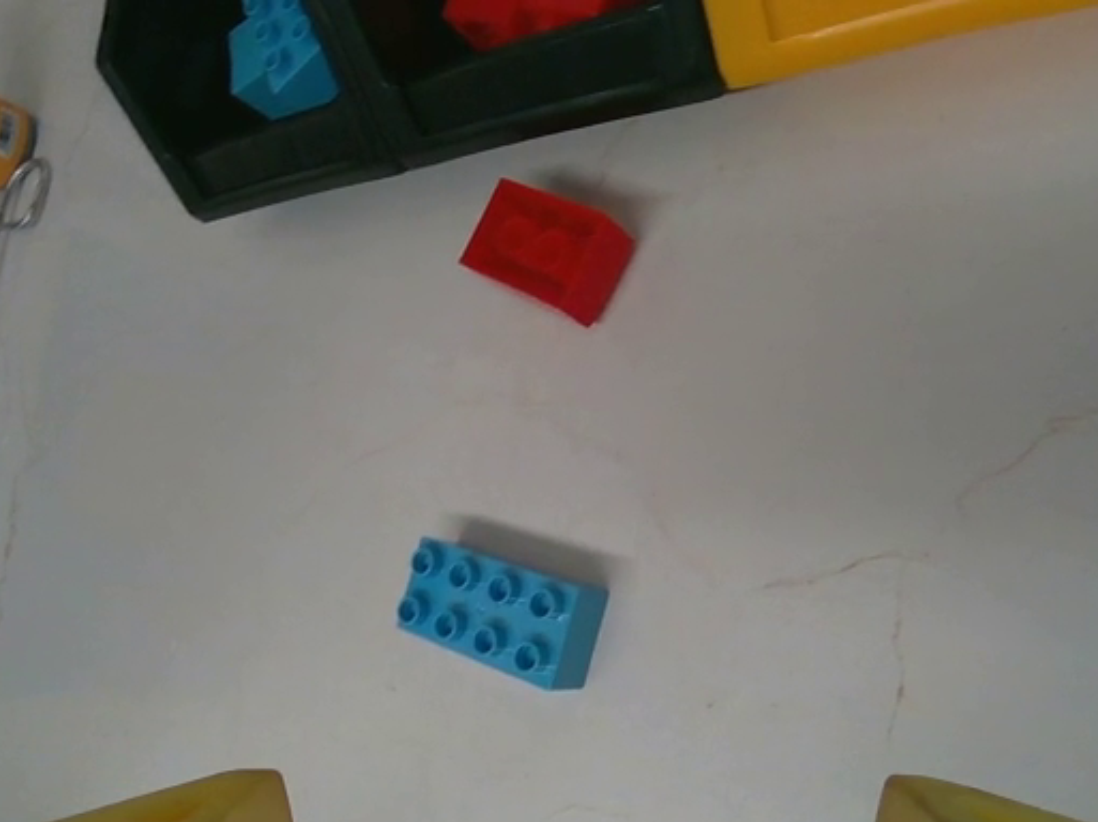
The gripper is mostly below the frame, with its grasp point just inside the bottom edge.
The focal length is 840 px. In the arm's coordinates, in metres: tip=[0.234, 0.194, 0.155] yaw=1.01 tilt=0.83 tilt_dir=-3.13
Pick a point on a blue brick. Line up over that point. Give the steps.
Blue brick: pixel (504, 611)
Spot straight below the gripper: (865, 745)
Gap right in the picture ~ -0.101 m
Gap up in the picture ~ 0.036 m
Picture right, in the arm's axes = (cos(yaw), sin(yaw)) = (cos(1.01), sin(1.01)) = (0.532, 0.847)
Picture up, in the arm's axes = (-sin(yaw), cos(yaw)) = (-0.847, 0.532)
Move = gap right * picture right + gap up * picture up = -0.101 * (0.532, 0.847) + 0.036 * (-0.847, 0.532) = (-0.084, -0.066) m
Goal = tip + move = (0.234, 0.194) + (-0.084, -0.066) = (0.150, 0.128) m
Distance to move = sqrt((-0.084)**2 + (-0.066)**2) = 0.107 m
Lined up already (within 0.02 m)? 0.107 >= 0.02, so no
